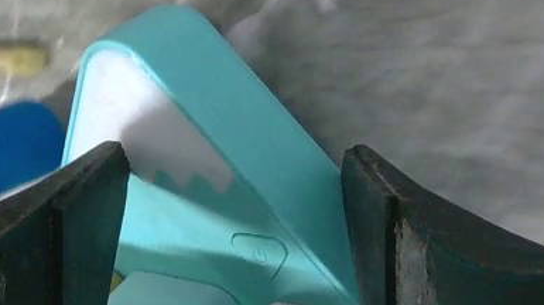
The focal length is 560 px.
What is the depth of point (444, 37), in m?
0.148
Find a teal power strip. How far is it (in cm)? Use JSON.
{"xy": [235, 204], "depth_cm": 13.6}
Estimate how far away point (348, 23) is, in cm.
16.0
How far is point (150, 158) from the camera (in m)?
0.144
